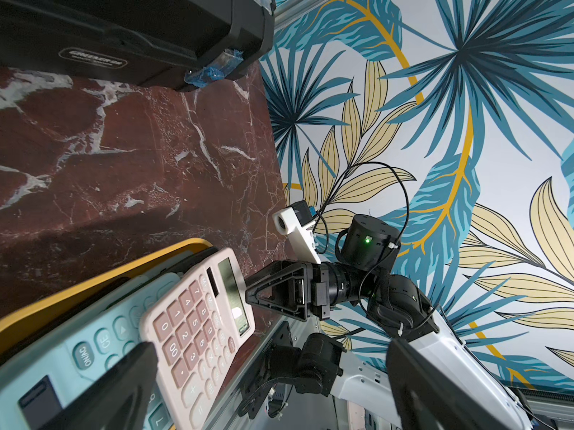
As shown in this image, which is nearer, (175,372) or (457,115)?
(175,372)

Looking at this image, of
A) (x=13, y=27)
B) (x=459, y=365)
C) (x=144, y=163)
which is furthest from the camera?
(x=459, y=365)

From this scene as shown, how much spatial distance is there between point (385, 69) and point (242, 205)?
0.484 metres

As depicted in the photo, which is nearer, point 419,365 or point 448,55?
point 419,365

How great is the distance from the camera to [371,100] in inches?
25.38

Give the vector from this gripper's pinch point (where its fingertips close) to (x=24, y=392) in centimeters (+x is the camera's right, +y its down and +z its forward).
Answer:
(-14.7, 4.7, 3.5)

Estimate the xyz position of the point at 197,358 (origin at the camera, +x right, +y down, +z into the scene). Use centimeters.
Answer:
(-8.5, 12.6, 22.1)

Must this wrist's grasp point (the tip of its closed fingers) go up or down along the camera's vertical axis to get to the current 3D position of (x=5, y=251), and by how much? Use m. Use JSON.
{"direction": "up", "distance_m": 0.021}

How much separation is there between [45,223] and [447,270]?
0.768m

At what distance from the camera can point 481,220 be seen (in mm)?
592

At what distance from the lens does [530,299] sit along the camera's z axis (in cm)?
58.0

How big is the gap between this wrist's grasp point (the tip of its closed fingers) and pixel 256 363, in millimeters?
434

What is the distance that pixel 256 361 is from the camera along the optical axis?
46.7cm

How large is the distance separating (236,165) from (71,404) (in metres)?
0.474

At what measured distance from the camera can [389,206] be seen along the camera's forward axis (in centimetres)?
66.6

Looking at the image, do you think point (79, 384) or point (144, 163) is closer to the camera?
point (79, 384)

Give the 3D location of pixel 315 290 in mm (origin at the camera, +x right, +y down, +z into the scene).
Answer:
(35, 90, 311)

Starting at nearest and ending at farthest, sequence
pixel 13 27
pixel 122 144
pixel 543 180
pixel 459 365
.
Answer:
pixel 13 27
pixel 122 144
pixel 459 365
pixel 543 180

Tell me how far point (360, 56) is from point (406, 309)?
588 mm

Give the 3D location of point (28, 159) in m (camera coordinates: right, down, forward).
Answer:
(-0.240, -0.048, 0.206)

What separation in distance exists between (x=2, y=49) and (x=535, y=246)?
2.870 feet

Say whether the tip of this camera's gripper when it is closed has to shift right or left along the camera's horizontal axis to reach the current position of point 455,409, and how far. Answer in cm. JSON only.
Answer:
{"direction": "right", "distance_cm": 4.9}

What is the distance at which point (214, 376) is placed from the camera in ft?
0.786

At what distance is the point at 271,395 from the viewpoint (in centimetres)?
49.9

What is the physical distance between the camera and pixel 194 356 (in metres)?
0.219

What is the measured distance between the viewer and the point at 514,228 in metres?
0.570

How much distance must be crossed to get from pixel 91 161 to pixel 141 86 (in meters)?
0.131
